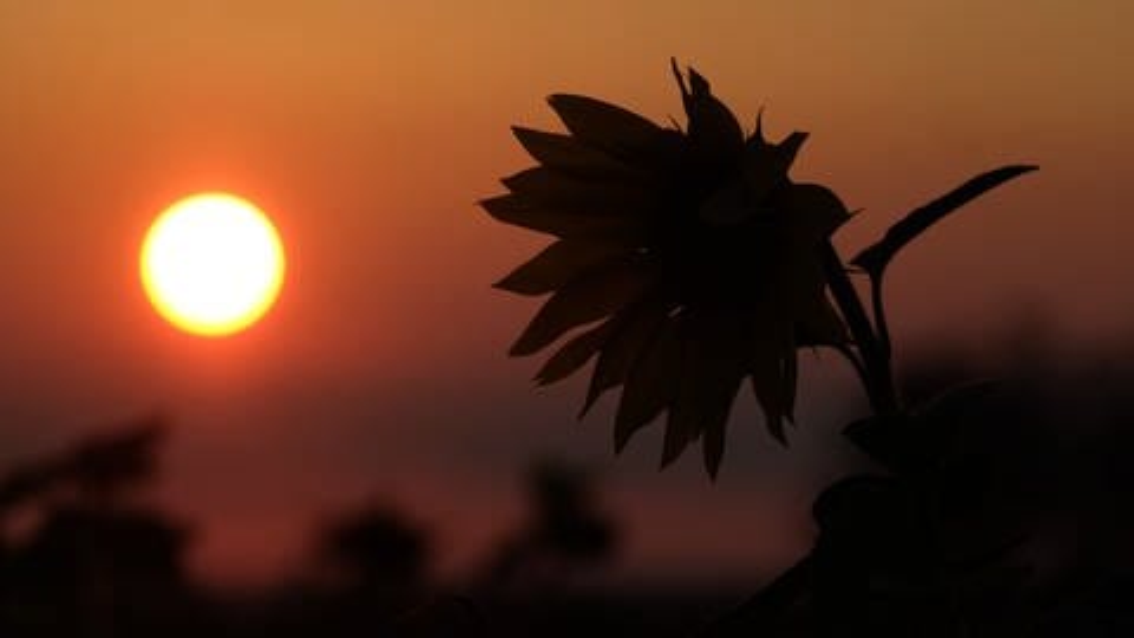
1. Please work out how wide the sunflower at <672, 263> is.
0.2 m
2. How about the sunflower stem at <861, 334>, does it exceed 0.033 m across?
no
